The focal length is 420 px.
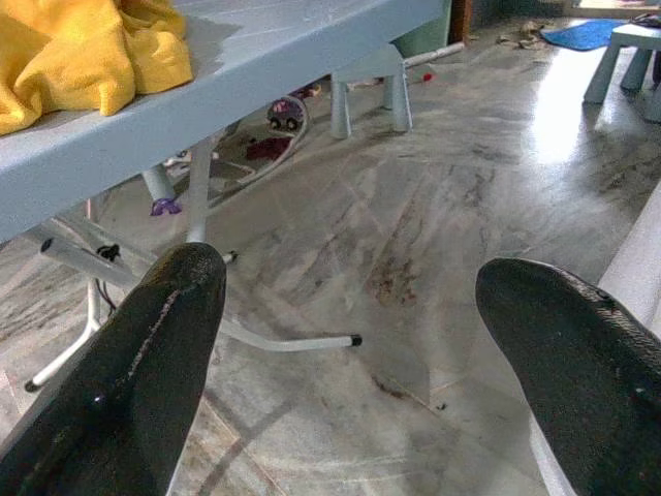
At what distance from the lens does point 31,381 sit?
0.971m

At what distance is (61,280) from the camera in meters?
1.251

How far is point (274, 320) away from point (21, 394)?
607 mm

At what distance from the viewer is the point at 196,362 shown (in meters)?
0.082

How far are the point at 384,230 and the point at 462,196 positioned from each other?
304mm

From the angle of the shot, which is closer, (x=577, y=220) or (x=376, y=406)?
(x=376, y=406)

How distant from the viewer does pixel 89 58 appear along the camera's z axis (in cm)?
31.2

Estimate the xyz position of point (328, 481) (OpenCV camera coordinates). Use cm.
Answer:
(-1.3, 43.9, 78.5)

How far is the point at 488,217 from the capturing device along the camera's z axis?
129.9 centimetres

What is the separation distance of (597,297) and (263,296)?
1.100 m

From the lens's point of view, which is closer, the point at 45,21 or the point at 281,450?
the point at 45,21

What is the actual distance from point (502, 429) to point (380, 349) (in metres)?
0.299

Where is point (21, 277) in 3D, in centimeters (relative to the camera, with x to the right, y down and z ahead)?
(-97.0, 9.1, 128.1)

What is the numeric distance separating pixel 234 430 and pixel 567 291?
0.910 metres

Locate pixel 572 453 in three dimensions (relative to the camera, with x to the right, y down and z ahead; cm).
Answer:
(4.0, 3.5, 7.0)

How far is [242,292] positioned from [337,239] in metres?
0.331

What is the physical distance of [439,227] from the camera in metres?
1.283

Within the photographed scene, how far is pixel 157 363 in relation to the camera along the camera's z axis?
0.209 ft

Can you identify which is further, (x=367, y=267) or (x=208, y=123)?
(x=367, y=267)

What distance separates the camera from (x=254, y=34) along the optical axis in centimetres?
42.7

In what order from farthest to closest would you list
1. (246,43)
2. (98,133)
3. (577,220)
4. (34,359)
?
(577,220)
(34,359)
(246,43)
(98,133)

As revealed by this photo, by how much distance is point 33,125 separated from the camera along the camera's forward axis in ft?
1.028

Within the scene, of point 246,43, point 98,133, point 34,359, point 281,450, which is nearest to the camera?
point 98,133
